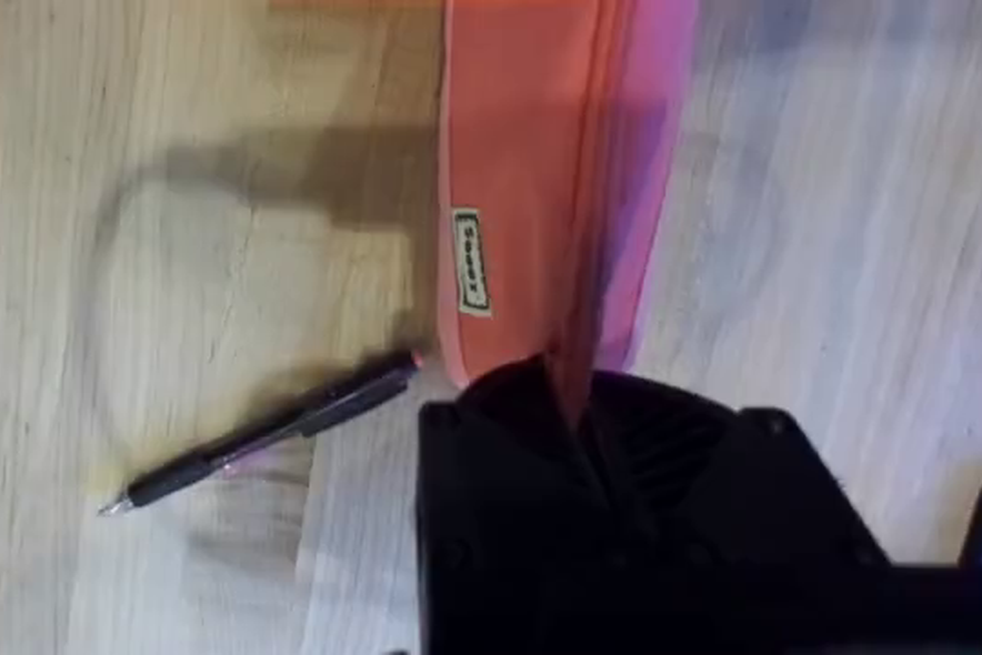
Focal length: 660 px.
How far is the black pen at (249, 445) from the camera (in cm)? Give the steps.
Real span ~ 14.2 cm
Edge pixels: (118, 512), (420, 359)
Span in the image = sqrt((420 - 118)**2 + (512 - 359)**2) = 339 px
Distance from the camera = focal length * real span / span in the image = 660 * 14.2 / 339 = 27.6 cm
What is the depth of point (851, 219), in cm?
27.1
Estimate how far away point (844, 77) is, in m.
0.264
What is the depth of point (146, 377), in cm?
27.1
